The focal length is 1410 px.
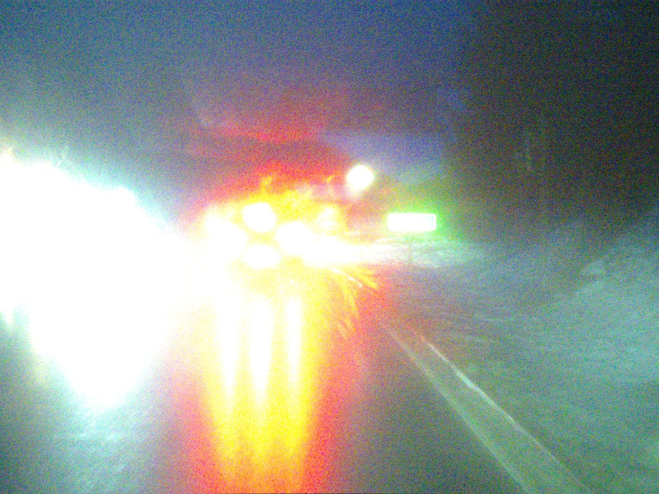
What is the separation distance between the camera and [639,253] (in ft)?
69.0

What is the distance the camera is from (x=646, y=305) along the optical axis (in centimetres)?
1813

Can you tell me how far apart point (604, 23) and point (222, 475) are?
62.0 feet

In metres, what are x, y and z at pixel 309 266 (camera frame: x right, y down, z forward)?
(-0.42, 0.41, 29.33)

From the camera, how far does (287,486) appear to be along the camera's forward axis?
26.6 feet

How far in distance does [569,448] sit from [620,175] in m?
19.3

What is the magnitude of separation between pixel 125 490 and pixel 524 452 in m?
2.64

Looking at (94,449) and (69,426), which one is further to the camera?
(69,426)

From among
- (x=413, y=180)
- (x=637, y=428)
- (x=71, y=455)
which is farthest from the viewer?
(x=413, y=180)

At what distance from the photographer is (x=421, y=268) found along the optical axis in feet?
105

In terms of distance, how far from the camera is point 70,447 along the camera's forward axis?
9.53 m

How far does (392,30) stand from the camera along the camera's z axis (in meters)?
31.7

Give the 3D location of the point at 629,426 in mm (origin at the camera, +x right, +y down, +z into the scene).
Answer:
(2225, 1321, 10497)

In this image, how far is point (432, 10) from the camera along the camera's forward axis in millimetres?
31533

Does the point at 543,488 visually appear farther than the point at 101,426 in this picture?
No

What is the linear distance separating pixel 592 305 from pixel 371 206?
65.9ft

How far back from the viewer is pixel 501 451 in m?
9.26

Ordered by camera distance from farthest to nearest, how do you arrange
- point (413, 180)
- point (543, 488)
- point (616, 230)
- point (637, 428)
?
point (413, 180) > point (616, 230) > point (637, 428) > point (543, 488)

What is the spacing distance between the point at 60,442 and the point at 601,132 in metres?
18.9

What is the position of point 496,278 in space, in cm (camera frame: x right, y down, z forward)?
(382, 72, 3229)

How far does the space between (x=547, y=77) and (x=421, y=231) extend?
87.9 ft

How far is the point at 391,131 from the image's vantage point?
105ft
